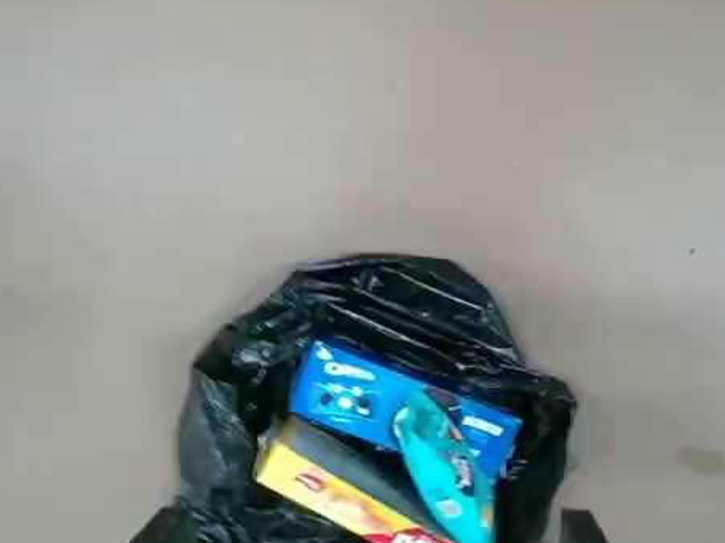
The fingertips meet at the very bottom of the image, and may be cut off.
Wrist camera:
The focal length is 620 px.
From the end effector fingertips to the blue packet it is 33.6cm.
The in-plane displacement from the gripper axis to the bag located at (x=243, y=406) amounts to 13.2cm left and 6.2cm down.
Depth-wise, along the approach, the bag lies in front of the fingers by 32.9cm.
